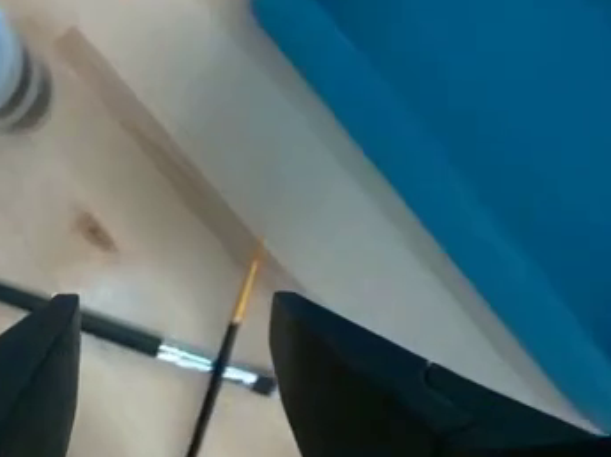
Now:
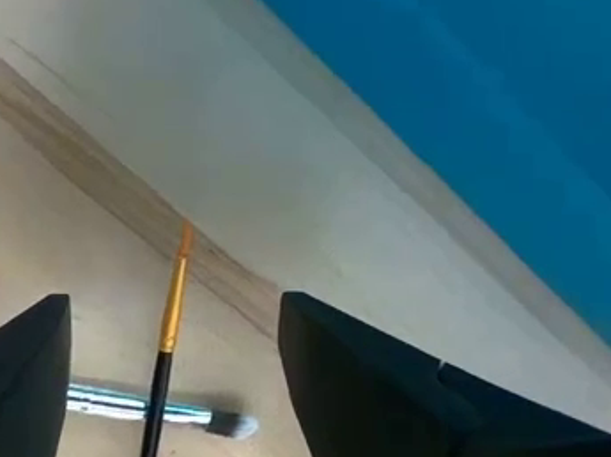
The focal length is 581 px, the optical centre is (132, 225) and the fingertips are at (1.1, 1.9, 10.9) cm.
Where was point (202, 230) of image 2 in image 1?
[266, 247]
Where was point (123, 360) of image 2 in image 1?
[202, 329]
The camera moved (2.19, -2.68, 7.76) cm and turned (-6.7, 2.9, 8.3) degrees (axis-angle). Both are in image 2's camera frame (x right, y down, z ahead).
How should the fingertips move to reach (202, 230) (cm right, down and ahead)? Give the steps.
In image 1: (266, 247)
Lens distortion: small
With the camera's turn undone = (266, 247) rotated by (6.7, -2.9, -8.3) degrees = (233, 162)
Shift in y = 162 - 230 = -68 px
Pixels from centre = 162 - 225 = -63 px
Depth = (focal length · move down - pixels from centre · move ahead) / shift = (581 · (-2.68) - (-63) · 7.76) / (-68) = (-1557.08 - (-488.88)) / (-68) = -1068.2 / (-68) = 15.7 cm
Right of the camera = (x - centre x) · depth / focal length = (202 - 132) · 15.7 / 581 = 1.9 cm
Down from the camera = (y - centre y) · depth / focal length = (230 - 225) · 15.7 / 581 = 0.1 cm
Offset = (right, down, depth) - fingertips = (1.9, 0.1, 15.7) - (1.1, 1.9, 10.9) = (0.8, -1.8, 4.8) cm
Would the fingertips close on that exact spot? no
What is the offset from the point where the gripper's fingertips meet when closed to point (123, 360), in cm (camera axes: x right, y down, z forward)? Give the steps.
In image 1: (202, 329)
Lens distortion: small
With the camera's turn undone = (202, 329) rotated by (6.7, -2.9, -8.3) degrees = (181, 251)
Shift in y = 251 - 360 = -109 px
Pixels from centre = 251 - 225 = 26 px
Depth = (focal length · move down - pixels from centre · move ahead) / shift = (581 · (-2.68) - 26 · 7.76) / (-109) = (-1557.08 - 201.76) / (-109) = -1758.84 / (-109) = 16.1 cm
Right of the camera = (x - centre x) · depth / focal length = (123 - 132) · 16.1 / 581 = -0.2 cm
Down from the camera = (y - centre y) · depth / focal length = (360 - 225) · 16.1 / 581 = 3.7 cm
Offset = (right, down, depth) - fingertips = (-0.2, 3.7, 16.1) - (1.1, 1.9, 10.9) = (-1.3, 1.8, 5.2) cm
Would the fingertips close on that exact spot? no
